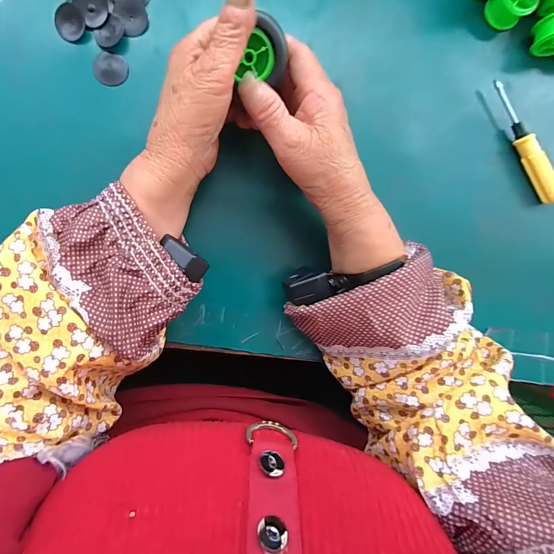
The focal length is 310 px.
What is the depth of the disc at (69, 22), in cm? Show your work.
Edges: (70, 1), (70, 42)
Actual size ≈ 3.4 cm
Apparent size = 42 - 1 = 41 px
Distance from the camera = focal length * actual size / apparent size = 310 * 3.4 / 41 = 25.7 cm
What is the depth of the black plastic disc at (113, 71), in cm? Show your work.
Edges: (92, 69), (129, 69)
Actual size ≈ 3.1 cm
Apparent size = 129 - 92 = 37 px
Distance from the camera = focal length * actual size / apparent size = 310 * 3.1 / 37 = 26.0 cm
